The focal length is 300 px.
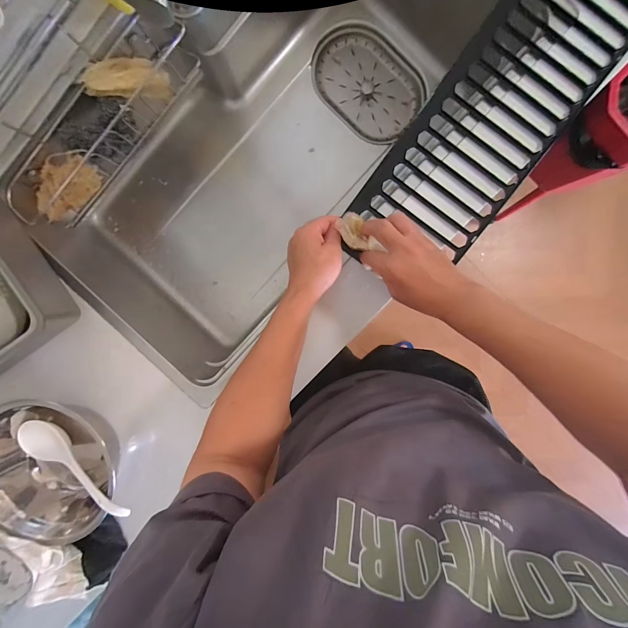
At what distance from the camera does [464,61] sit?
37.7 centimetres

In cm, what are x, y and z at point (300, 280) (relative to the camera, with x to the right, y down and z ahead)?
(-1.7, -4.3, 37.4)

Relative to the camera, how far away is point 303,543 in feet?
0.59

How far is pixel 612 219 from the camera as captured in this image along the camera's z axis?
1183 millimetres

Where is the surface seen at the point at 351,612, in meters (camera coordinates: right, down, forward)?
(0.019, 0.153, 0.152)

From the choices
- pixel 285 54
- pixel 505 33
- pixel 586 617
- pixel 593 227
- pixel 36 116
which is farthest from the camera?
pixel 593 227

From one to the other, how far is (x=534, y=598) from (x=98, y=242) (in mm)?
732

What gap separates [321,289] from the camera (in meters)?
0.38

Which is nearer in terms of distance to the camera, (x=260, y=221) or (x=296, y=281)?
(x=296, y=281)

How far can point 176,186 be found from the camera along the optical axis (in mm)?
611

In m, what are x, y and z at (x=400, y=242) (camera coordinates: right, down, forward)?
(0.100, -0.082, 0.341)

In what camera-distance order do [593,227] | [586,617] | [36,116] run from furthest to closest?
[593,227], [36,116], [586,617]

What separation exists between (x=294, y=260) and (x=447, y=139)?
263 mm

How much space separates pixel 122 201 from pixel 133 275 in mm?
160

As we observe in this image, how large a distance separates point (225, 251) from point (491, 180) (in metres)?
0.49

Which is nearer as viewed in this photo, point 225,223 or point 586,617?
point 586,617

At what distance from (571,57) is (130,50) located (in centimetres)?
60.0

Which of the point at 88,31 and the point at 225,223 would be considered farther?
the point at 225,223

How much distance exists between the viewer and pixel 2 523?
0.41m

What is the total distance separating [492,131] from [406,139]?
11.3cm

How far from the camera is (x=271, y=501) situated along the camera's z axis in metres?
0.22

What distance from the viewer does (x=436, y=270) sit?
0.33m

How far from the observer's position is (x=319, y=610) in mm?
151
